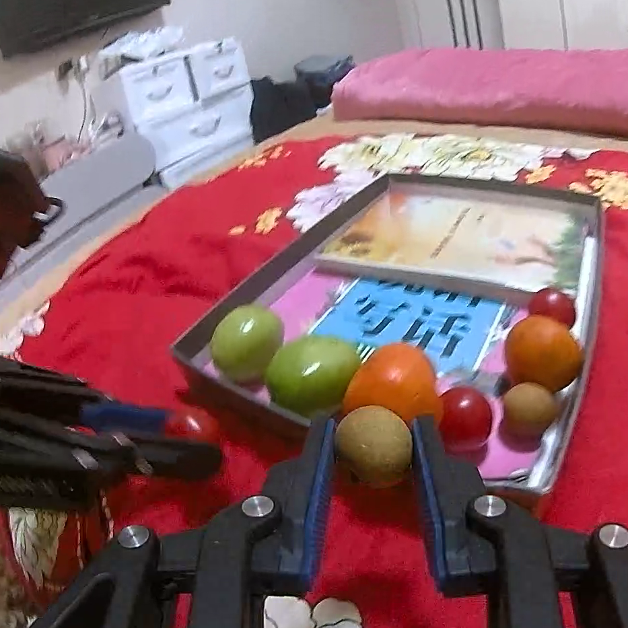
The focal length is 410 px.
Operator: To get the cherry tomato at column 550, row 303 out of the picture by the shortest sideways route, do I slide it right or left?
Robot: Right.
Operator: Suppose a toy car drives from the cherry tomato at column 550, row 303 straight to the photo's right side. Does it have to cross the middle of the photo?
Robot: No.
Operator: Under the rule 'ignore the cherry tomato at column 550, row 303 unless it is the nearer of it and the small tan round fruit at column 374, row 445 to the lens', is the cherry tomato at column 550, row 303 ignored?
Robot: Yes.
